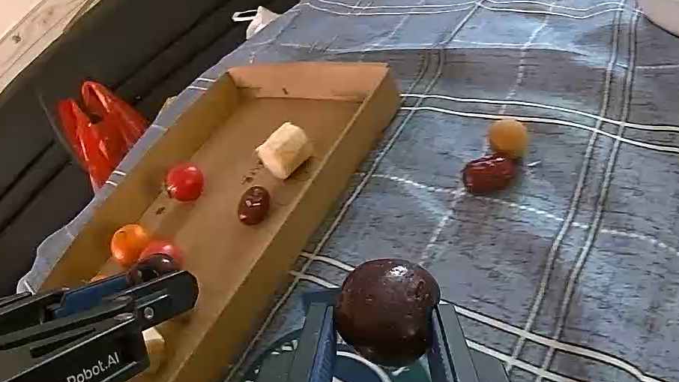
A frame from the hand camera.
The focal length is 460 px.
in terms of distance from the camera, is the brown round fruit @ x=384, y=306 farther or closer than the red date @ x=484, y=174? closer
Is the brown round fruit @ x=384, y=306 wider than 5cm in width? no
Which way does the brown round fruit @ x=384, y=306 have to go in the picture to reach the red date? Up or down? up
